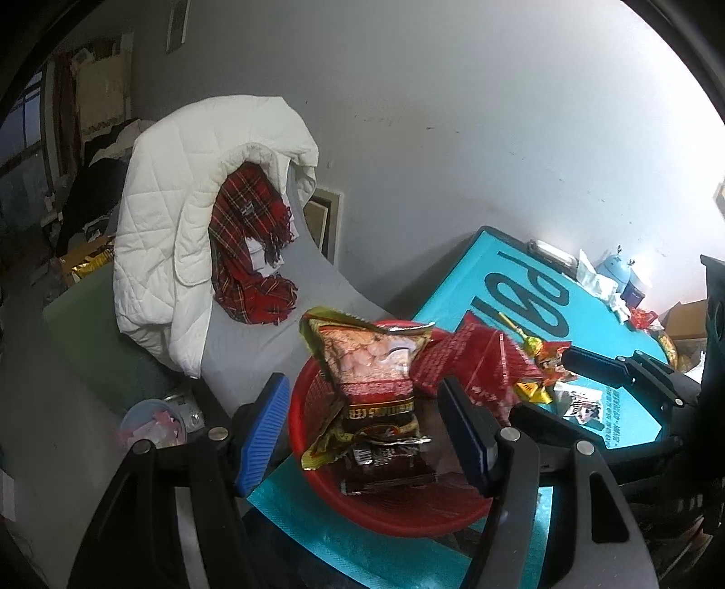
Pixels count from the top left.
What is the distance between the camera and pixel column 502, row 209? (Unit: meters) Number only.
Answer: 0.59
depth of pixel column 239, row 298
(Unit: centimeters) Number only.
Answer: 63
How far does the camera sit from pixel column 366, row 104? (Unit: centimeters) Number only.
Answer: 62
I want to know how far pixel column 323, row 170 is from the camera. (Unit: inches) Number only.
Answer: 33
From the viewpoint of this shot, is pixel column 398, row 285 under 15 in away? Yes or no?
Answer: no
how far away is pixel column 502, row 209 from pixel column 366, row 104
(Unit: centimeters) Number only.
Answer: 46
